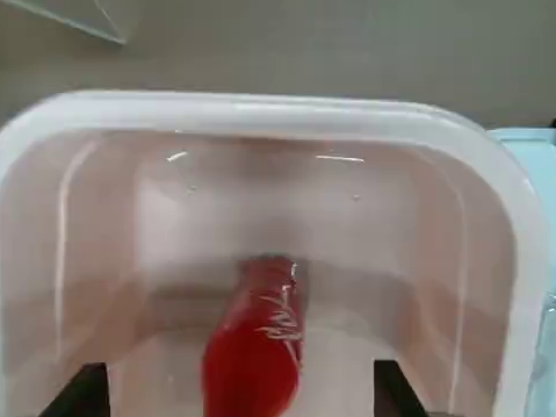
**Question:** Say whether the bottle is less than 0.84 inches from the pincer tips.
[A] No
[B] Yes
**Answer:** A

